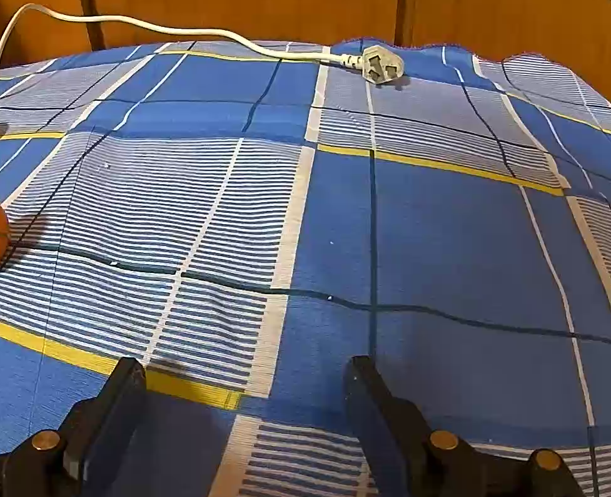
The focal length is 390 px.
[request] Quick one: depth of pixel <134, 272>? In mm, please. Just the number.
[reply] 145
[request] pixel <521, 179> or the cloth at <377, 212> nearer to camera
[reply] cloth at <377, 212>
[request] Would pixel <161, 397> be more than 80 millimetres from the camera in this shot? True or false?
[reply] true
